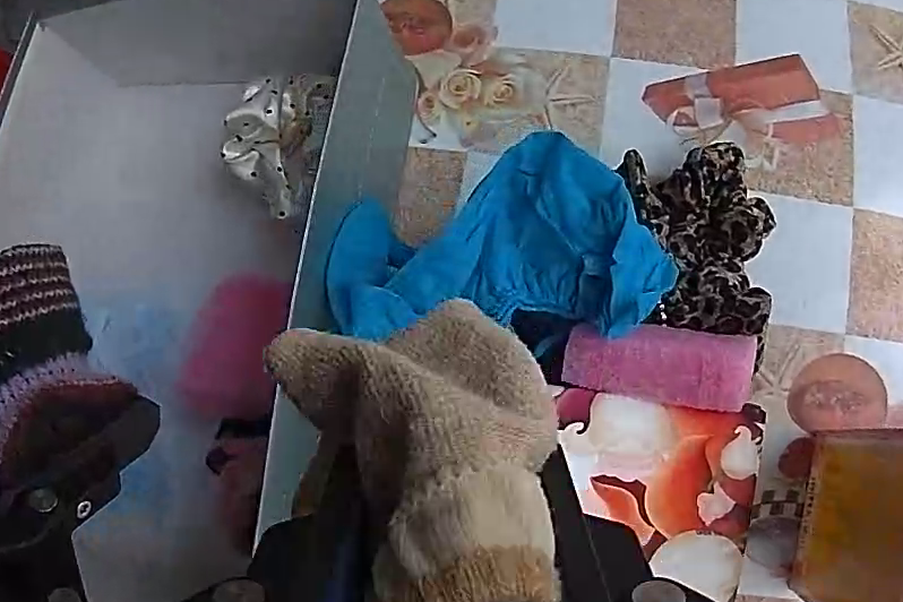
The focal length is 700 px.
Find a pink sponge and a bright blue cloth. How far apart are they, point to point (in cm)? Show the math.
Pink sponge: pixel (654, 362), depth ≈ 24.6 cm
Bright blue cloth: pixel (547, 234), depth ≈ 26.8 cm
Offset across the image ≈ 6.0 cm
Depth offset = 26.8 - 24.6 = 2.2 cm
Total distance = sqrt(offset across the image^2 + depth offset^2) = sqrt(6.0^2 + 2.2^2) = 6.4 cm
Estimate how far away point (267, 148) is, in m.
0.314
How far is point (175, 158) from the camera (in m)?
0.385
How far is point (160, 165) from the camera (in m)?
0.387
